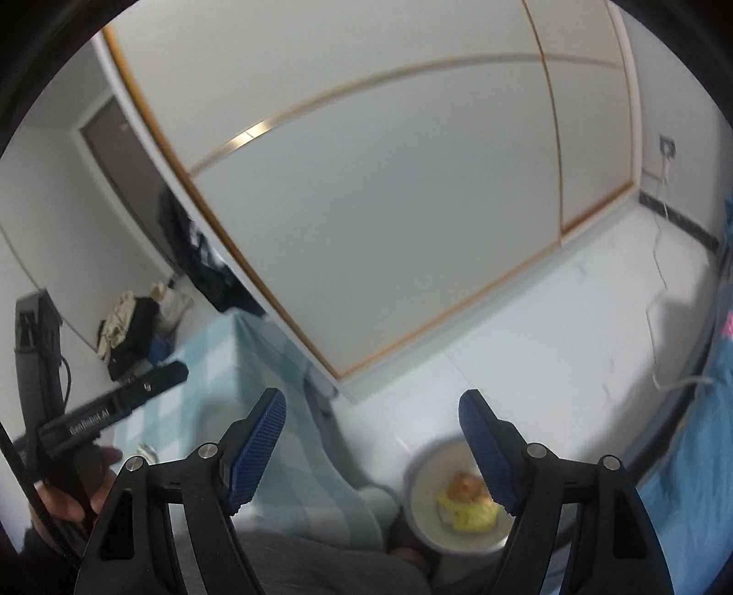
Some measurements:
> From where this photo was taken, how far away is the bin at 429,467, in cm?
approximately 39.3 centimetres
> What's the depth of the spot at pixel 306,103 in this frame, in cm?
approximately 30.6 centimetres
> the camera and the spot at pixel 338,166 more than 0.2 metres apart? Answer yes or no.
yes
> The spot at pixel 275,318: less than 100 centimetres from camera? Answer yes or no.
yes
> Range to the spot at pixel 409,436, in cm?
approximately 64.0 centimetres
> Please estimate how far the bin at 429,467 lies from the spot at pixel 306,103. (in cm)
approximately 57.4 centimetres
